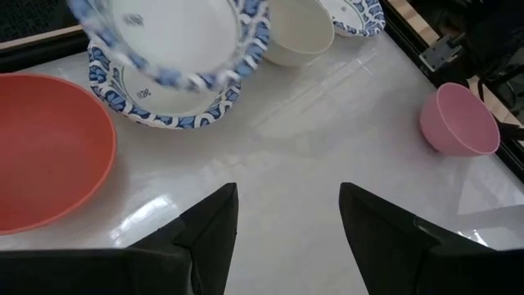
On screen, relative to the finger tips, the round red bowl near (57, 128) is higher.
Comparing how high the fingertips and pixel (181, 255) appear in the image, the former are higher.
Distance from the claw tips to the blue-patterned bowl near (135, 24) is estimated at 0.22 metres.
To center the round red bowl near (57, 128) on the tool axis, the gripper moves 0.24 metres to the left and 0.02 metres down.
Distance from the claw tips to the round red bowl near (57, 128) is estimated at 0.30 metres.
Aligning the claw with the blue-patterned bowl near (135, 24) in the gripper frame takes 0.12 metres to the left and 0.08 metres up.
